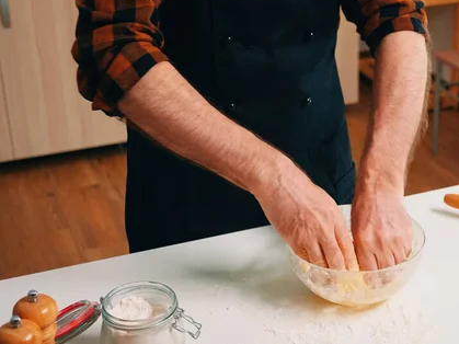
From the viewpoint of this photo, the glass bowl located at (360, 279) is 1.7m away.
